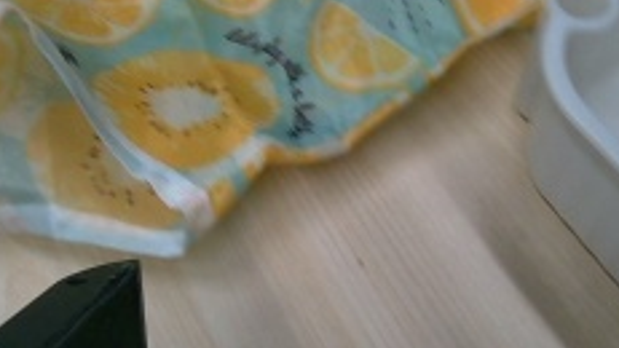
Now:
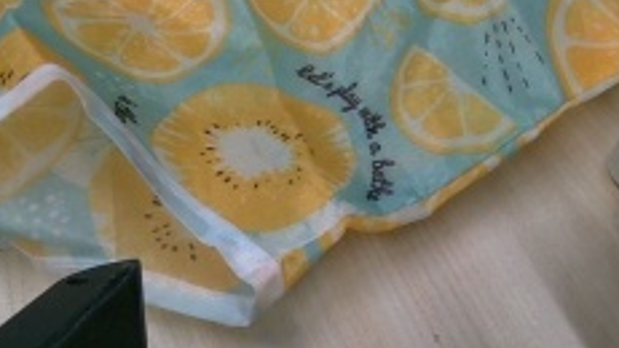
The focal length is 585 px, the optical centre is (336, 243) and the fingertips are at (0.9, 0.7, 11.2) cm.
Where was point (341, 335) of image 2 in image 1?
[271, 264]
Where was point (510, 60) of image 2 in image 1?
[413, 3]
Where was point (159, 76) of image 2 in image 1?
[94, 41]
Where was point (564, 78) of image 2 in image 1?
[464, 18]
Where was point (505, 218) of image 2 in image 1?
[420, 151]
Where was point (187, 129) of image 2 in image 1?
[123, 84]
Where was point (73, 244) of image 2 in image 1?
[13, 193]
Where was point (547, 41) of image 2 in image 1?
out of view
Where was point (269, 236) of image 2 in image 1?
[197, 171]
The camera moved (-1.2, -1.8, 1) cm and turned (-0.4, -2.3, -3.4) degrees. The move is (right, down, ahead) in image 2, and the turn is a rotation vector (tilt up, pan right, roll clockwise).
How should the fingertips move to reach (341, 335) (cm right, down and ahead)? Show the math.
Match in image 1: (271, 264)
Lens distortion: small
Without the rotation = (271, 264) rotated by (0.4, 2.3, 3.4) degrees = (294, 257)
Parallax in y = 257 - 335 = -78 px
Pixels from centre = 257 - 243 = 14 px
Depth = (focal length * move down - pixels from centre * move ahead) / parallax = (585 * (-1.8) - 14 * 1) / (-78) = (-1053 - 14) / (-78) = -1067 / (-78) = 13.7 cm
Right of the camera = (x - centre x) * depth / focal length = (341 - 336) * 13.7 / 585 = 0.1 cm
Down from the camera = (y - centre y) * depth / focal length = (335 - 243) * 13.7 / 585 = 2.2 cm
Offset = (right, down, depth) - fingertips = (0.1, 2.2, 13.7) - (0.9, 0.7, 11.2) = (-0.8, 1.5, 2.5) cm
Is that point where the fingertips would close? no
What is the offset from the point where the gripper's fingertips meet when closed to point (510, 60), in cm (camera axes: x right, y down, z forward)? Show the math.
Match in image 1: (413, 3)
Lens distortion: small
Without the rotation = (413, 3) rotated by (0.4, 2.3, 3.4) degrees = (452, 2)
Parallax in x = 452 - 510 = -58 px
Pixels from centre = 452 - 336 = 116 px
Depth = (focal length * move right - pixels from centre * move ahead) / parallax = (585 * (-1.2) - 116 * 1) / (-58) = (-702 - 116) / (-58) = -818 / (-58) = 14.1 cm
Right of the camera = (x - centre x) * depth / focal length = (510 - 336) * 14.1 / 585 = 4.2 cm
Down from the camera = (y - centre y) * depth / focal length = (60 - 243) * 14.1 / 585 = -4.4 cm
Offset = (right, down, depth) - fingertips = (4.2, -4.4, 14.1) - (0.9, 0.7, 11.2) = (3.3, -5.1, 2.9) cm
Is that point where the fingertips would close? no
